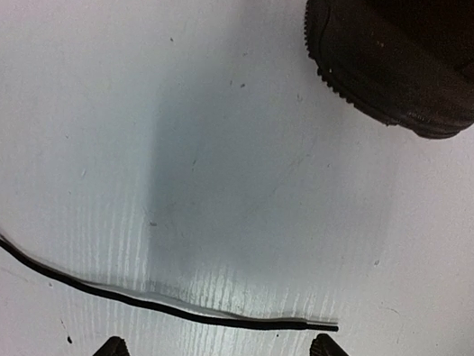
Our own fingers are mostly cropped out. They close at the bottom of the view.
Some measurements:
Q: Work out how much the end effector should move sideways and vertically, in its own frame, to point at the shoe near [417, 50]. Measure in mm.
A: You'd move 57 mm to the right and 94 mm up.
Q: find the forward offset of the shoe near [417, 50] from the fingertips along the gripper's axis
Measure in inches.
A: Estimated 0.9 in.
